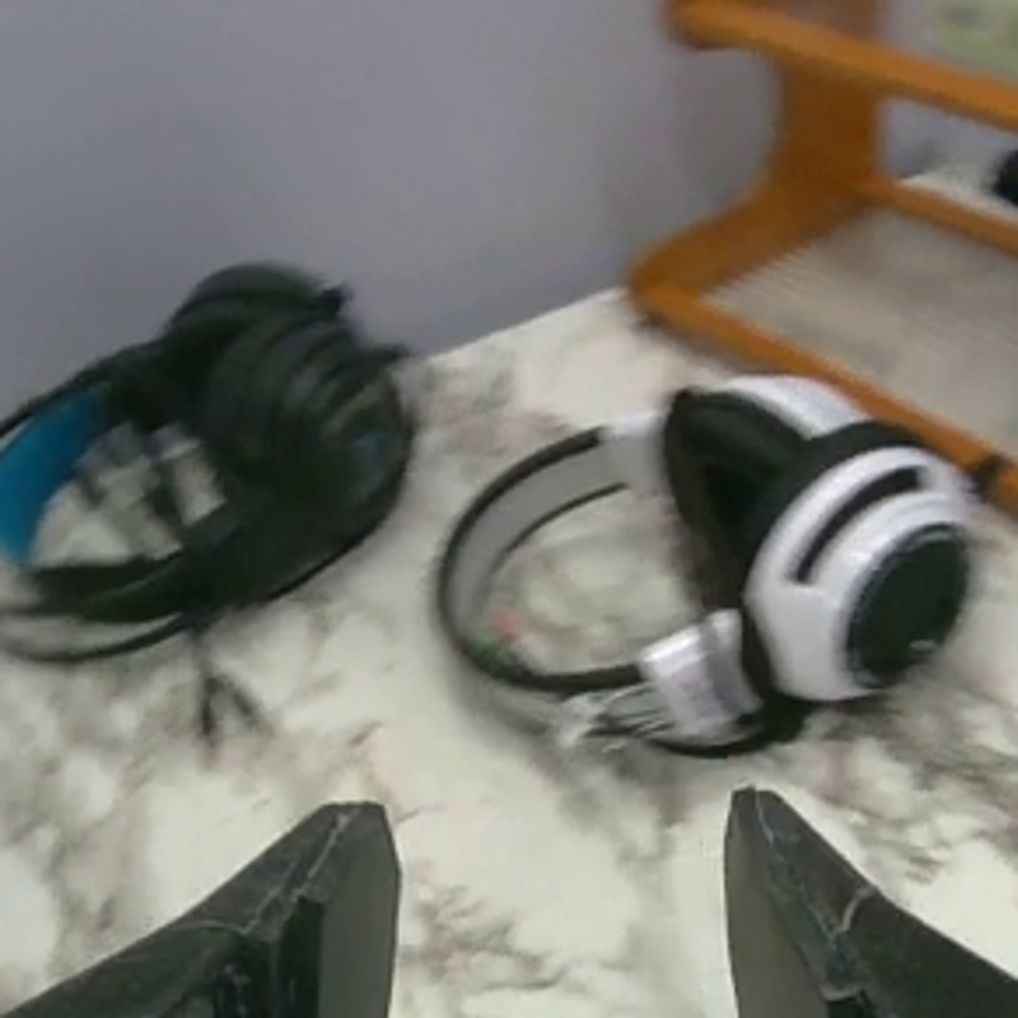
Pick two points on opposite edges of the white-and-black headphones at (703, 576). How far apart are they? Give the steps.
Physical size ≈ 19.3 cm
Opposite edges: (474, 668), (961, 473)
Size in the image = sqrt((961 - 474)^2 + (668 - 473)^2) = 525 px
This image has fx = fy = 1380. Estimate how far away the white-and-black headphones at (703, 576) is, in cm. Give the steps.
Distance = focal length * physical size / size in the image = 1380 * 19.3 / 525 = 50.7 cm
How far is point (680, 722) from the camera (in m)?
0.50
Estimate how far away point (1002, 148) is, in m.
0.84
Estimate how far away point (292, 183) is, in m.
0.72
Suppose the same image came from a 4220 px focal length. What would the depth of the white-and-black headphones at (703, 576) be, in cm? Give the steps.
Distance = focal length * physical size / size in the image = 4220 * 19.3 / 525 = 155.1 cm
